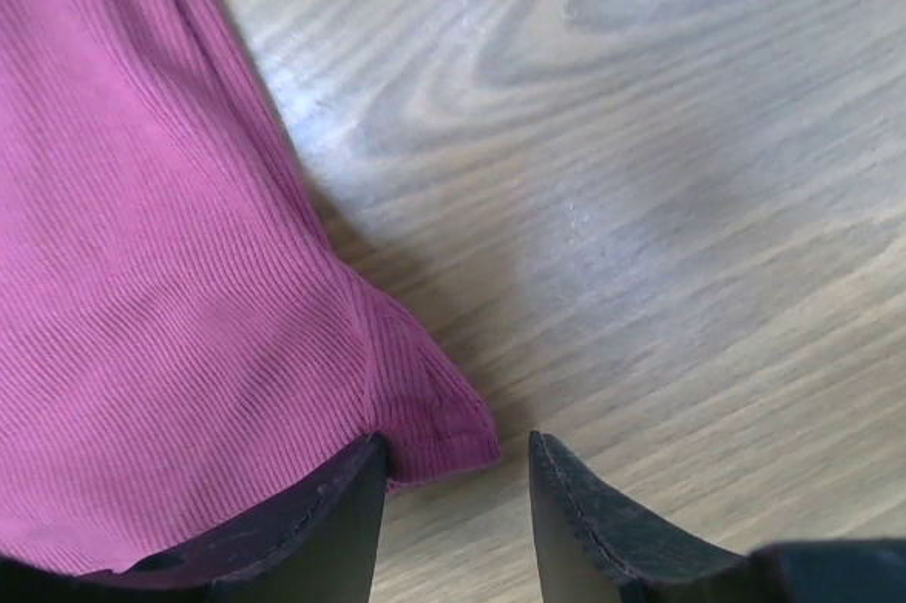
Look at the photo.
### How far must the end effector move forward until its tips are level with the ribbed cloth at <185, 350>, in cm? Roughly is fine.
The axial distance from the jaws to the ribbed cloth at <185, 350> is 1 cm.

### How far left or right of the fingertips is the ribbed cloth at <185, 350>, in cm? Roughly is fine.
The side offset from the fingertips to the ribbed cloth at <185, 350> works out to 6 cm to the left.

